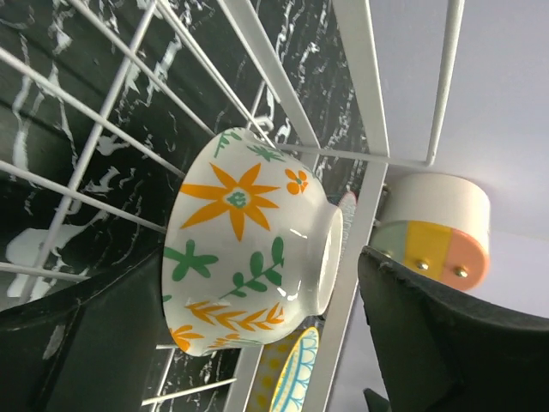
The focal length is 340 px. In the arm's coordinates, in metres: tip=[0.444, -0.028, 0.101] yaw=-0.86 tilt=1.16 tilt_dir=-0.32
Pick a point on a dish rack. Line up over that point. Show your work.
Dish rack: pixel (352, 12)
Spot straight below the gripper: (130, 216)
Gap right in the picture ≈ 0.028 m
Gap up in the picture ≈ 0.095 m
Picture right, in the arm's axes = (cos(yaw), sin(yaw)) = (cos(-0.86), sin(-0.86)) = (0.652, -0.758)
Picture up, in the arm's axes = (-sin(yaw), cos(yaw)) = (0.758, 0.652)
Move = gap right × picture right + gap up × picture up = 0.028 × (0.652, -0.758) + 0.095 × (0.758, 0.652) = (0.090, 0.041) m
Target = tip + move = (0.444, -0.028) + (0.090, 0.041) = (0.534, 0.013) m
Length of the move = √(0.090² + 0.041²) = 0.099 m
Lined up already (within 0.02 m)? 0.099 ≥ 0.02, so no
